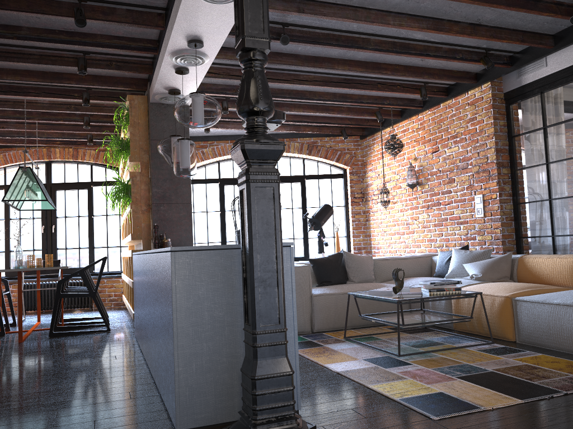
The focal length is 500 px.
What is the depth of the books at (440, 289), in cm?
387.0
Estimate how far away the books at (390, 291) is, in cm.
409.0
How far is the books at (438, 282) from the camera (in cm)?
387.7
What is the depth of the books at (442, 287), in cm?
389.6
